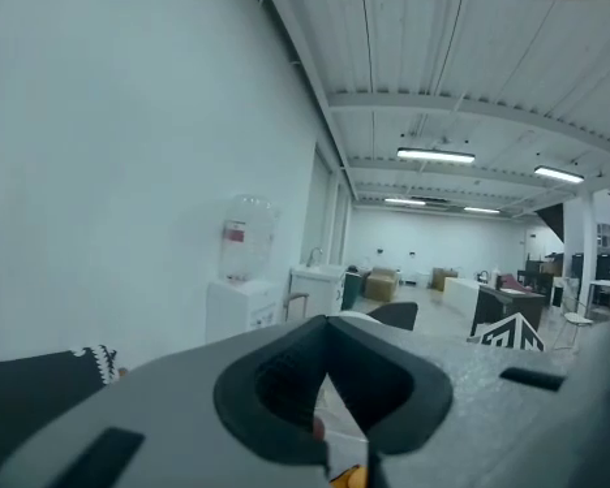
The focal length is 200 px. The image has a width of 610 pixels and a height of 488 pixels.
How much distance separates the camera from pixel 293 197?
1877 millimetres

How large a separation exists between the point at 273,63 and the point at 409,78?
1.400 meters

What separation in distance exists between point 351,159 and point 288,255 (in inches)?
108.41

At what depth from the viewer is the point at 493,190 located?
11.260 ft

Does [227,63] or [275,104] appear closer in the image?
[227,63]

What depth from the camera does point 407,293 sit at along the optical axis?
4.288 metres

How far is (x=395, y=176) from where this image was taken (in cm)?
388.9

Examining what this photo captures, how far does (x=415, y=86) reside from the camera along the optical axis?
1.511 metres

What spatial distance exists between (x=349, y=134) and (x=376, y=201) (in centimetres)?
229.9

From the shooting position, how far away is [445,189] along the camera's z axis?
4007 millimetres

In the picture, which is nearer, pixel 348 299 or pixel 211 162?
pixel 211 162

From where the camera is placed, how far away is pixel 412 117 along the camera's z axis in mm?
2028

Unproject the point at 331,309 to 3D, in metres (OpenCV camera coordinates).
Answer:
(0.269, 0.680, 1.999)

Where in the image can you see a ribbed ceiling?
[422,24]

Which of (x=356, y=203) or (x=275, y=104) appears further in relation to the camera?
(x=356, y=203)

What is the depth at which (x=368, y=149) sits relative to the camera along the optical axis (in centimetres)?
316.4

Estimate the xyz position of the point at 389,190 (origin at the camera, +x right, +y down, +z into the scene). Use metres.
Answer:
(2.043, -1.283, 4.397)

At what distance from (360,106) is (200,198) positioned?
1.973 metres
